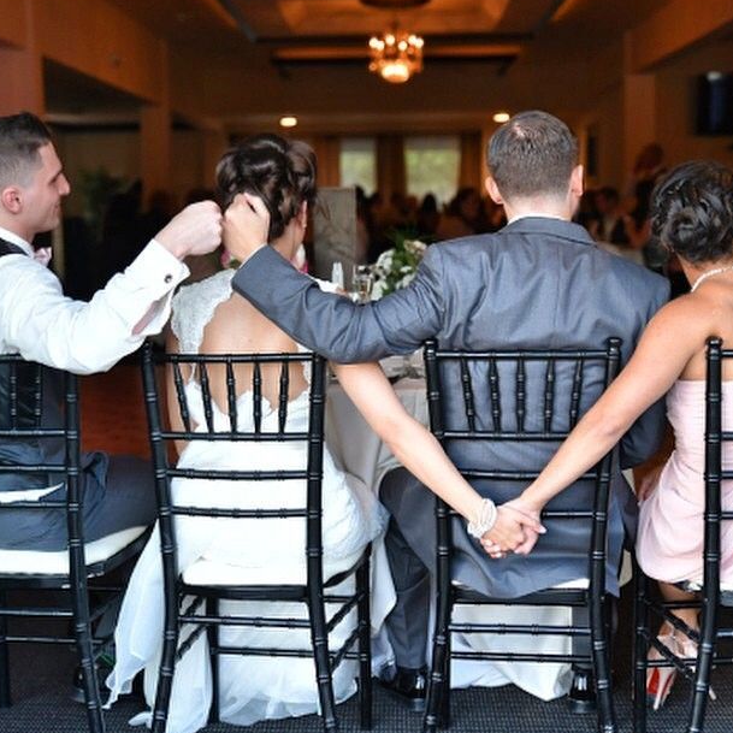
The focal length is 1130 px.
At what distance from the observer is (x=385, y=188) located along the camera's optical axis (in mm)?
18077

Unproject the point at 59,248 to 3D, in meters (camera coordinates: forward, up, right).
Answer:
(12.04, 1.26, -3.28)

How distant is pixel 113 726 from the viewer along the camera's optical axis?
9.45 ft

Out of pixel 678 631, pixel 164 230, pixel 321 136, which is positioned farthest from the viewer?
pixel 321 136

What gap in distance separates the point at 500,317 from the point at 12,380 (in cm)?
105

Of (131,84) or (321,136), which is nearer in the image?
(131,84)

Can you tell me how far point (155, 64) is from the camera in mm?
11896

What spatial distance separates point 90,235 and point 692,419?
11.3 metres

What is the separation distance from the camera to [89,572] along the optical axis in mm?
2603

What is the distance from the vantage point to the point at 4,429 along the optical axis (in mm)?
2474

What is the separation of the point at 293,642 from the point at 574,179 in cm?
143

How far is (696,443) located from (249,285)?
1033 mm

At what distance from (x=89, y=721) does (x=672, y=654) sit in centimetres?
135

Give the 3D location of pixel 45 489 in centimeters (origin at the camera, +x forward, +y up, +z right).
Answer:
(260, -28, -74)

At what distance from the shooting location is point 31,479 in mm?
2592

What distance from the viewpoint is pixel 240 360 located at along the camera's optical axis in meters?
2.36

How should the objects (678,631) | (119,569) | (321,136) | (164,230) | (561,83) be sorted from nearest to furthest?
1. (164,230)
2. (678,631)
3. (119,569)
4. (561,83)
5. (321,136)

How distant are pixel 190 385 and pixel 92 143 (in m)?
13.9

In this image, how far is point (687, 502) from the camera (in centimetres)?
251

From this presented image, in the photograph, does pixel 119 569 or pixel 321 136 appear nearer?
pixel 119 569

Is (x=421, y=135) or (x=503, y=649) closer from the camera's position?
(x=503, y=649)

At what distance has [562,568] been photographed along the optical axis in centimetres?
245

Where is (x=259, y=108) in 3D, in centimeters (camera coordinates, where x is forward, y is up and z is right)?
(1518, 347, -144)
